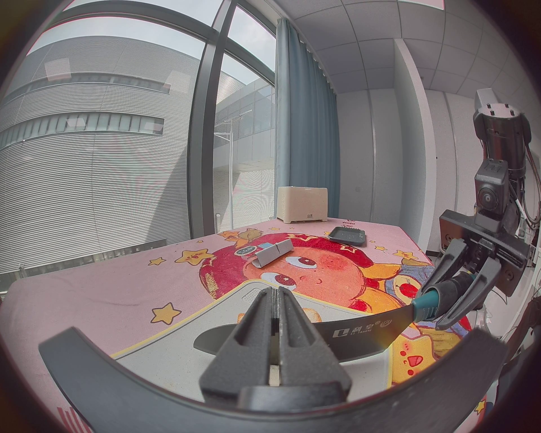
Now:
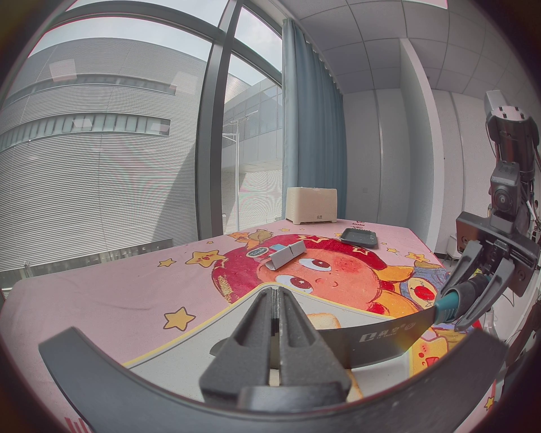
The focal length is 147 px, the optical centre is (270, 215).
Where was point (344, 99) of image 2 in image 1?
[338, 99]
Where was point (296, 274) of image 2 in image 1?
[281, 271]
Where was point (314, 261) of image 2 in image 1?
[300, 259]
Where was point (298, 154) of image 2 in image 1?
[290, 153]
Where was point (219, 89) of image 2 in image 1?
[211, 89]
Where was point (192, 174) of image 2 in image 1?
[184, 173]
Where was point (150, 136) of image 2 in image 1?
[143, 135]
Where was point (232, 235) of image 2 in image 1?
[222, 234]
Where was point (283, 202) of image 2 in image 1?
[275, 201]
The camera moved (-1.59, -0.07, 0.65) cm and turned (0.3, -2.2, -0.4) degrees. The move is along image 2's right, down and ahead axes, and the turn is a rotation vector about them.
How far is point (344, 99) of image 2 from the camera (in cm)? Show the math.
Match in image 1: (338, 99)
Lens distortion: too large to triangulate
Estimated depth ~ 218.8 cm
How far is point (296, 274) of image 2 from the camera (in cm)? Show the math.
Match in image 1: (281, 271)
Lens distortion: small
Corrected for the turn = (281, 271) rotated by (-0.3, 2.2, 0.4) degrees = (286, 272)
Parallax in x = 286 - 296 = -10 px
Pixels from centre = 286 - 270 = 16 px
Depth = (focal length * move right - pixels from centre * move ahead) / parallax = (147 * (-1.59) - 16 * 0.65) / (-10) = (-233.73 - 10.4) / (-10) = -244.13 / (-10) = 24.4 cm
